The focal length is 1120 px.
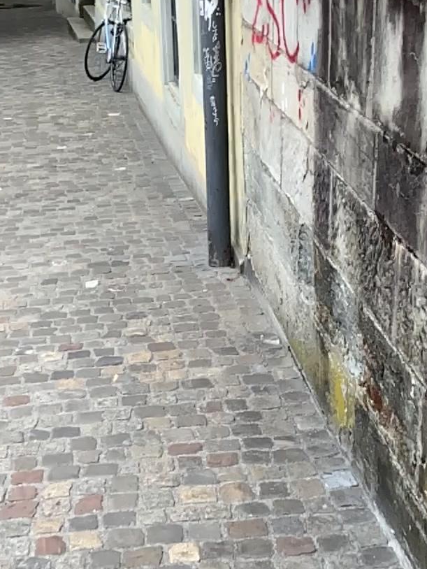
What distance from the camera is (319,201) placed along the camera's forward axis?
343 cm

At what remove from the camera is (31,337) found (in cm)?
442

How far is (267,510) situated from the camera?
9.96 feet

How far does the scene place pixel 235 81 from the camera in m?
4.67

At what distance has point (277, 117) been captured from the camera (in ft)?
13.4

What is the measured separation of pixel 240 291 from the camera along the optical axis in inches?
191

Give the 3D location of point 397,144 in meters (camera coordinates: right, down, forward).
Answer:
(0.42, -0.32, 2.53)

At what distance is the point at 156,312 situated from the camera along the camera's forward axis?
4.64 metres

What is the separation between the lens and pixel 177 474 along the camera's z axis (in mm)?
3269

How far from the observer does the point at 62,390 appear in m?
3.91
